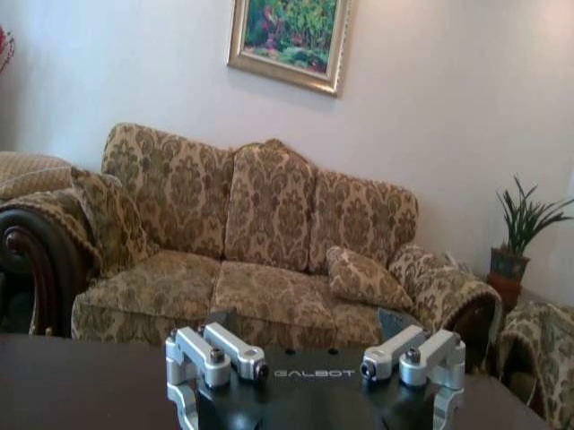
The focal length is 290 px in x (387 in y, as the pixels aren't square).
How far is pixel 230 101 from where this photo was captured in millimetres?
2100

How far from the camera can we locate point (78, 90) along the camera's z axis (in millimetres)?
1929

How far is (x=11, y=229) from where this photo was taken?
1.127 m

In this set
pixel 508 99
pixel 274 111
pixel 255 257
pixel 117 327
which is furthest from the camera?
pixel 508 99

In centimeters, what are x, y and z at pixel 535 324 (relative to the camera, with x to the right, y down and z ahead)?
(110.1, 35.9, 129.7)

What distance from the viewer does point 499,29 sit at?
7.658ft

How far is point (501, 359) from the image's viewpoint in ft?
4.788

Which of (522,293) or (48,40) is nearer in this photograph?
(48,40)

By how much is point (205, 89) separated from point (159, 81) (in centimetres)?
31.4

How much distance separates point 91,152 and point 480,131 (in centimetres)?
298.8

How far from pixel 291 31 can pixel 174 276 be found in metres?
1.505

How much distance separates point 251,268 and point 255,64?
110.3 centimetres

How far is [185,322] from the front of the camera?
1233 mm

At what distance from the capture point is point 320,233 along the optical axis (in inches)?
77.17

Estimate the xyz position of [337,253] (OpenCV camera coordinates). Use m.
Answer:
(0.292, 0.163, 1.802)

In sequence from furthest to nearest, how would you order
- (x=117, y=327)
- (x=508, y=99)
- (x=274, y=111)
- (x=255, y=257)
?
1. (x=508, y=99)
2. (x=274, y=111)
3. (x=255, y=257)
4. (x=117, y=327)

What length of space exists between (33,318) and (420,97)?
258.8 cm

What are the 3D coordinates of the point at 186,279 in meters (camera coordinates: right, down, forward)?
(-0.508, 0.224, 1.413)

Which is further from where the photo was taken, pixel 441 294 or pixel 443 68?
pixel 443 68

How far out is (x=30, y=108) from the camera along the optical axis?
74.70 inches

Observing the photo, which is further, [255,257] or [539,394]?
[255,257]

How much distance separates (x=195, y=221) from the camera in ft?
5.929

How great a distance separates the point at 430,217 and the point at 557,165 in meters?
1.252
